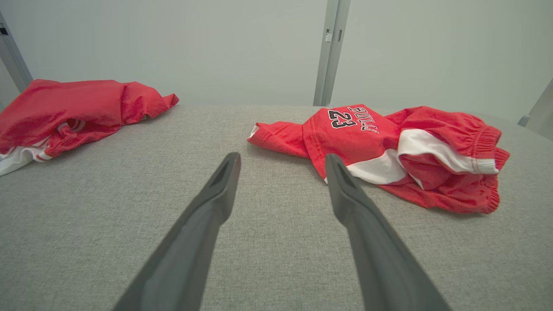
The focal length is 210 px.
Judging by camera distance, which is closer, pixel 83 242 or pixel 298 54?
pixel 83 242

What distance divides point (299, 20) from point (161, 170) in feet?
2.01

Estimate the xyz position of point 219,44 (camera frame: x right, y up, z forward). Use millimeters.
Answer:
(-182, 333, 666)

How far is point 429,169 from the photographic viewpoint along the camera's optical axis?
220 mm

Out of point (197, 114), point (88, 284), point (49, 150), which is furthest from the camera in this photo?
point (197, 114)

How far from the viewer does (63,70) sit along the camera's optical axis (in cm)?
65.9

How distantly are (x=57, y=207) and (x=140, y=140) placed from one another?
0.437ft

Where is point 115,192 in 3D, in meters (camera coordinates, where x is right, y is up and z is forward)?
(-0.181, -0.049, 0.232)

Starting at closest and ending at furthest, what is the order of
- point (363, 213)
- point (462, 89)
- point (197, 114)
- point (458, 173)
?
point (363, 213) → point (458, 173) → point (197, 114) → point (462, 89)

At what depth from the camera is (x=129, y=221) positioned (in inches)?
8.06

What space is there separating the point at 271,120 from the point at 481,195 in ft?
1.00

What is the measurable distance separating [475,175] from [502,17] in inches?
34.96

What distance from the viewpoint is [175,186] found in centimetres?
24.2

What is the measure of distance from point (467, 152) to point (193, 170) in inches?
11.67

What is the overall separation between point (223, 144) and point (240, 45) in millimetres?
488

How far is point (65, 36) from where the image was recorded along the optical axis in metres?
0.61

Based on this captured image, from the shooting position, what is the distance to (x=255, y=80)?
73.8cm

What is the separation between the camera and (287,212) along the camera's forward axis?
221mm

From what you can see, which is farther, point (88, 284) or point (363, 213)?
point (88, 284)

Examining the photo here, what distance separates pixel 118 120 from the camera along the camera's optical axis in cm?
33.4

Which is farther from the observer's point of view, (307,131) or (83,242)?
(307,131)

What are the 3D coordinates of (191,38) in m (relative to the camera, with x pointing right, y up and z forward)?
(-0.265, 0.344, 0.649)

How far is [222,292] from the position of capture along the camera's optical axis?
0.16 m
